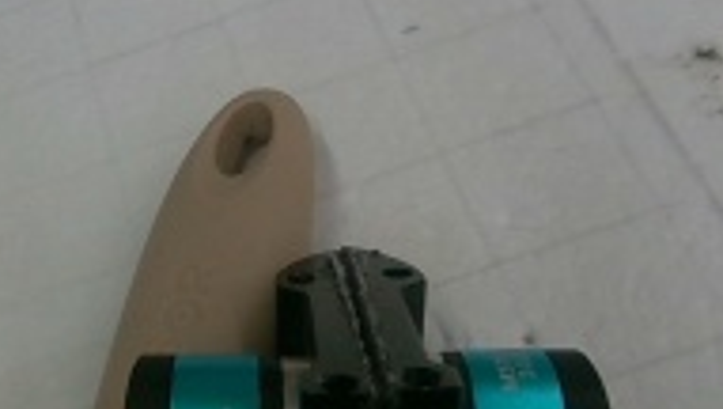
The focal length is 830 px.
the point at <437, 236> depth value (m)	0.120
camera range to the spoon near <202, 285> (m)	0.091
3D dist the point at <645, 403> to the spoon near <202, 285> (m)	0.058
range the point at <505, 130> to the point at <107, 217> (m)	0.062
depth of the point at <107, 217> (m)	0.125
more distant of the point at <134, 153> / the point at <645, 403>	point at <134, 153>
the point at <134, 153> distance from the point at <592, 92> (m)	0.071
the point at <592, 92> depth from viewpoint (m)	0.130
